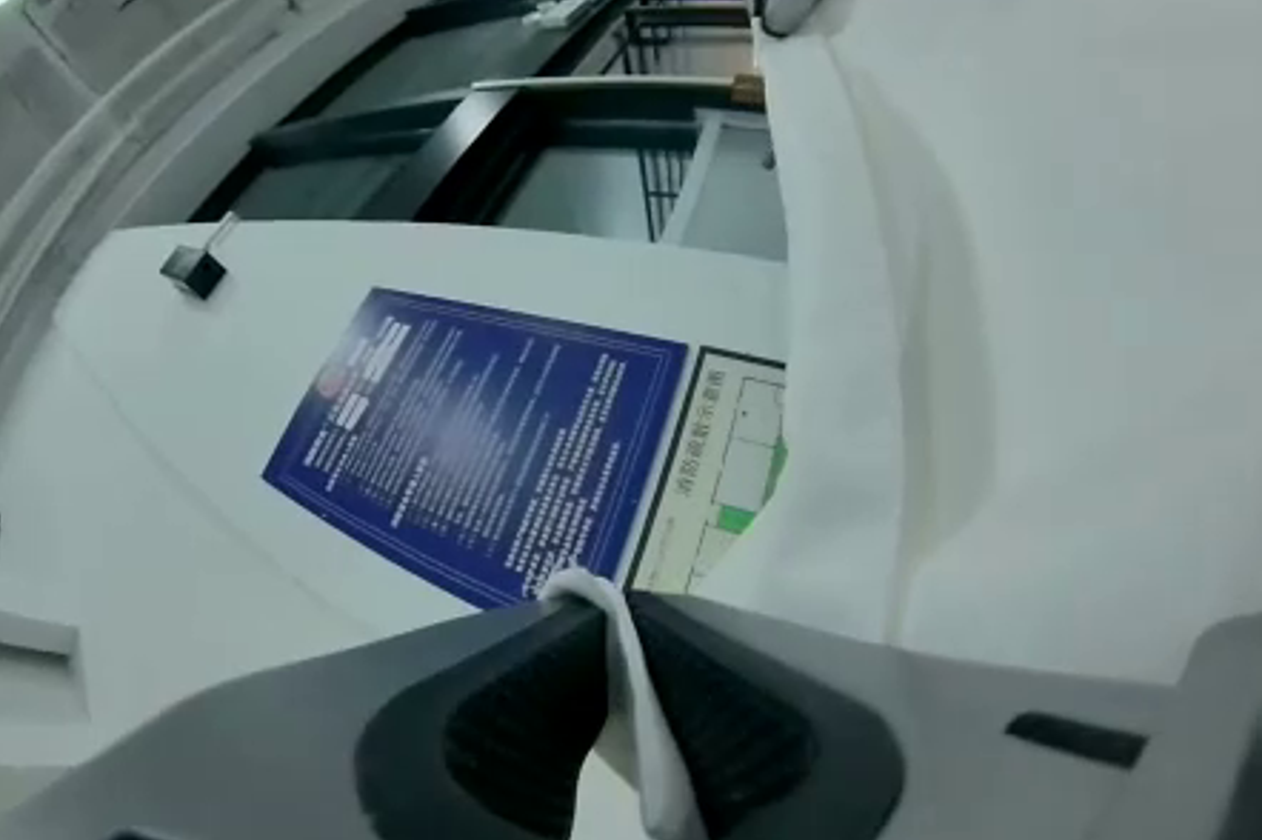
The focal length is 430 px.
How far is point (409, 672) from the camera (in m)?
0.060
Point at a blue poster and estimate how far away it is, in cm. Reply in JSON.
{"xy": [478, 447], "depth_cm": 42.2}
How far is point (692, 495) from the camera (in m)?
0.365
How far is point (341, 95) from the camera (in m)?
2.332
